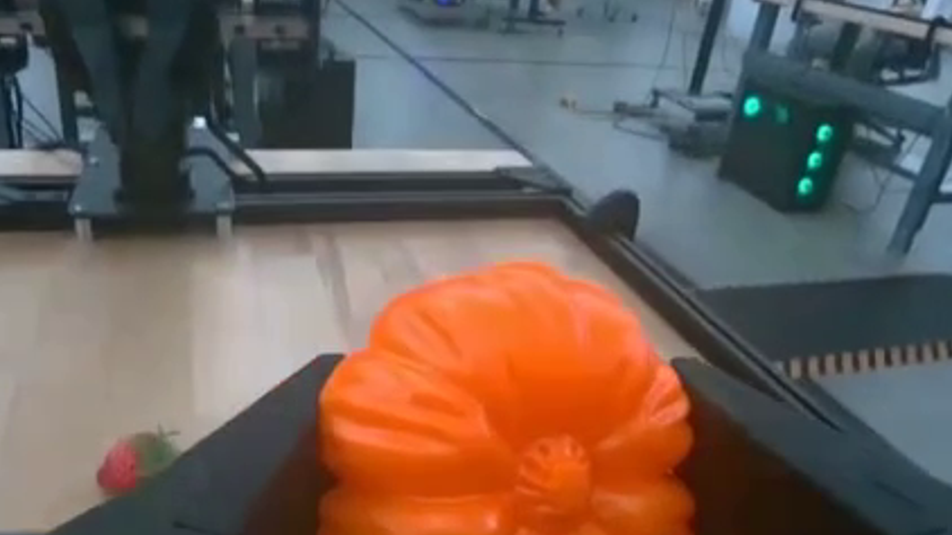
Is the orange pumpkin @ (506, 432) the wrong answer to 'which is more to the right in this image, the orange pumpkin @ (506, 432) or the strawberry @ (140, 454)?' no
Moving sideways at a steady speed, the strawberry @ (140, 454) would exit the picture slowest by heading which way, right or left? right
